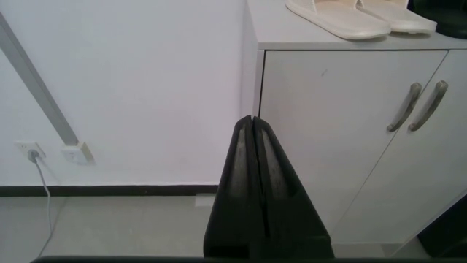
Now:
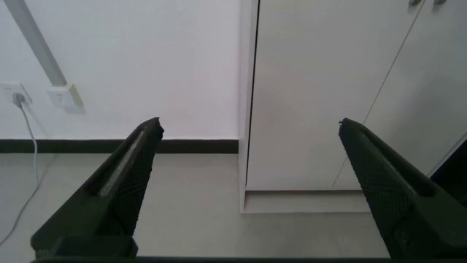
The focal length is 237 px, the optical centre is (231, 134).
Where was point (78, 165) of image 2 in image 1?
[88, 209]
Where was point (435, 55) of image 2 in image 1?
[410, 160]
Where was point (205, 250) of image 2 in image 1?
out of view
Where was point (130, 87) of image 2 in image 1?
[137, 145]
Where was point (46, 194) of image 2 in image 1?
[60, 241]
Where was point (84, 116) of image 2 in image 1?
[94, 167]
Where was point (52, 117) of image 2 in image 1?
[64, 168]
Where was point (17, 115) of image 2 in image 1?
[31, 166]
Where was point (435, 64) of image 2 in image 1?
[411, 165]
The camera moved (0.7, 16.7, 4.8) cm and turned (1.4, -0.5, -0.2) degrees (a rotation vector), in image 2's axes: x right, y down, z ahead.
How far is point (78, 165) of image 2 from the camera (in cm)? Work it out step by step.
Match in image 1: (88, 209)
Lens distortion: small
With the camera's turn undone = (88, 209) rotated by (-1.4, 0.5, 0.2) degrees = (89, 215)
Disparity in y = 215 − 165 = 50 px
Pixels from centre = 215 − 134 = 81 px
Depth = (focal length × move down − pixels from centre × move ahead) ÷ disparity = (237 × 16.7 − 81 × 4.8) ÷ 50 = (3957.9 − 388.8) ÷ 50 = 3569.1 ÷ 50 = 71.4 cm
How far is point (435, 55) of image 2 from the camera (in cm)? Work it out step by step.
Match in image 1: (410, 160)
Lens distortion: too large to triangulate
Depth ≈ 33.7 cm
